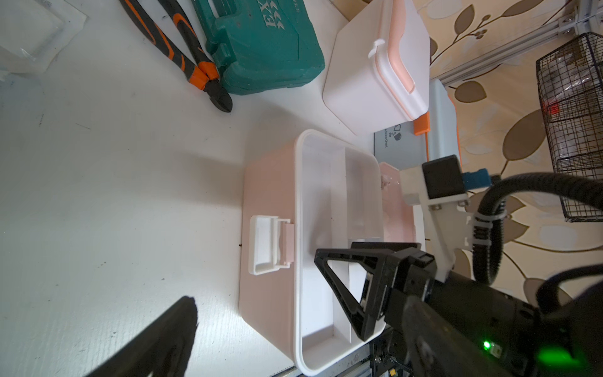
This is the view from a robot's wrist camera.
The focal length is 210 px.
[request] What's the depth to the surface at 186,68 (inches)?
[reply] The camera is 10.1 in from the surface at 186,68.
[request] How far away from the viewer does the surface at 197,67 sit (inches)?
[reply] Somewhere near 10.3 in.
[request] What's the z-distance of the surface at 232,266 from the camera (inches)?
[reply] Estimated at 11.0 in.
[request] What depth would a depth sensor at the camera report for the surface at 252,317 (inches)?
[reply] About 9.6 in.
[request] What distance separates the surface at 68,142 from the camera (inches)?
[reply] 7.7 in from the camera.
